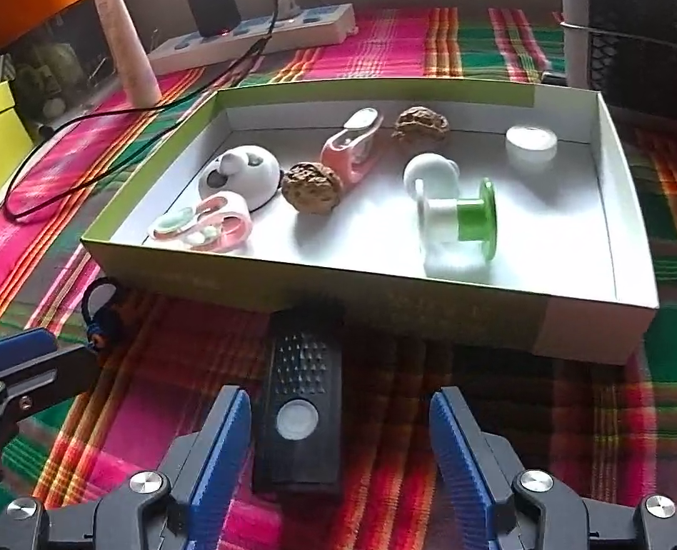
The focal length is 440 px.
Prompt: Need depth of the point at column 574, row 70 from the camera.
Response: It's roughly 8.7 in from the lens.

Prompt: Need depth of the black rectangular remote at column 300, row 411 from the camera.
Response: It's roughly 5.0 in from the lens.

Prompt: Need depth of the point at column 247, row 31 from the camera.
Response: It's roughly 16.3 in from the lens.

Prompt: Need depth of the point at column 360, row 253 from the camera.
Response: It's roughly 7.6 in from the lens.

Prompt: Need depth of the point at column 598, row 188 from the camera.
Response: It's roughly 7.5 in from the lens.

